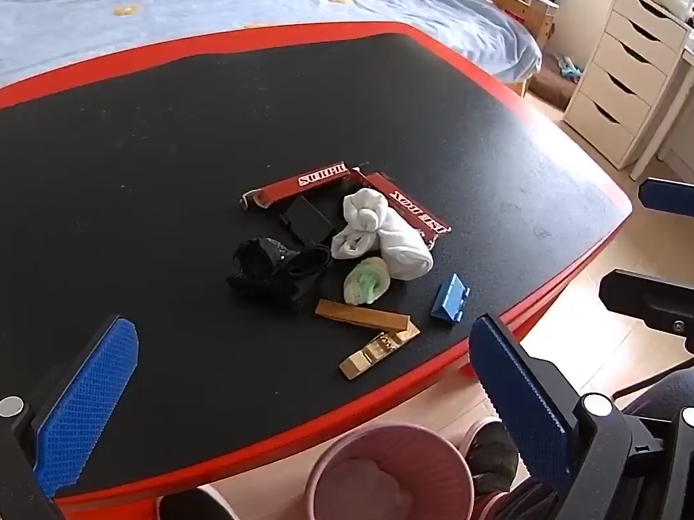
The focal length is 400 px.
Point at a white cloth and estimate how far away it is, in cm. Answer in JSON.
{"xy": [372, 222], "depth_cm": 26.1}
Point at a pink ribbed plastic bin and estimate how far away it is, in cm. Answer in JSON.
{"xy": [419, 457], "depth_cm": 47.0}
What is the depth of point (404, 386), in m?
0.222
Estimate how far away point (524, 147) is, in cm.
41.4
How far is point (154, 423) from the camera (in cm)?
19.2
